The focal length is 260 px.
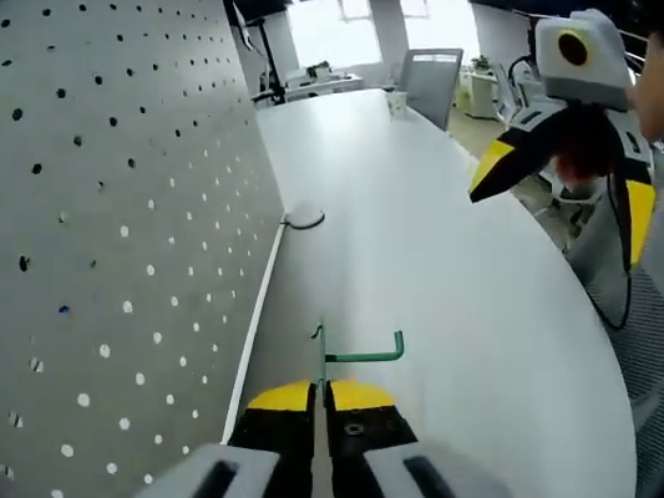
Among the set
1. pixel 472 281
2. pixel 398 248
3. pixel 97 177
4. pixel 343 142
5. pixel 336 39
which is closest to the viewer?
pixel 97 177

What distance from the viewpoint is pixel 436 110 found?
85.5 cm

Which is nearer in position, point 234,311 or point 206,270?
point 206,270

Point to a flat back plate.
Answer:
[322, 359]

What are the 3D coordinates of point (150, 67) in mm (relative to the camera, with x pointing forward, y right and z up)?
(104, -110, 115)

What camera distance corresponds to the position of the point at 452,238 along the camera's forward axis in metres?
0.286

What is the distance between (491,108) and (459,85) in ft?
2.881

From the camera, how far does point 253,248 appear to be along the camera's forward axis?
0.841ft

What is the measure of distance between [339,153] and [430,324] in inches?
17.56

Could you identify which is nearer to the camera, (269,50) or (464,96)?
(269,50)

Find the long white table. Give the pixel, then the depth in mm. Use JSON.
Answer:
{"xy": [450, 289], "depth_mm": 232}

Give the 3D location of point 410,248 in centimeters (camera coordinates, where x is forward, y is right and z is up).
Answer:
(28.6, 8.8, 0.1)

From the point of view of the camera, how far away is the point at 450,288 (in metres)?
0.233

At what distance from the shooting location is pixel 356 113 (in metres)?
0.891

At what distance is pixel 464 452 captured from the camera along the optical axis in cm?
12.0

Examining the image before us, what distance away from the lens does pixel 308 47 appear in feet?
13.111

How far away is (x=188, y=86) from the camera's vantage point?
0.149 meters

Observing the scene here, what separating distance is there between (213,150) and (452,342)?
0.251 metres

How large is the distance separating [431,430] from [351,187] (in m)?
0.358
